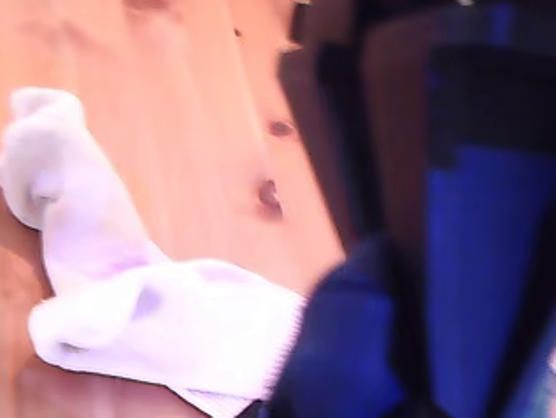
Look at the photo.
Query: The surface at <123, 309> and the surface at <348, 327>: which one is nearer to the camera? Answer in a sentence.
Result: Pretty sure it's the surface at <348, 327>.
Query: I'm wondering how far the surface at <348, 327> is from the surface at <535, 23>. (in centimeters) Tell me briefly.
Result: 5.2 cm or so.
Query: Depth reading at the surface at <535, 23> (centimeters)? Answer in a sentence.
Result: It's 9.5 cm away.
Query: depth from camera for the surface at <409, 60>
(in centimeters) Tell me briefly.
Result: Estimated at 10.3 cm.
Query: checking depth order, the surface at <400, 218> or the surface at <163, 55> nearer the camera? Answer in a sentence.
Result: The closer one is the surface at <400, 218>.
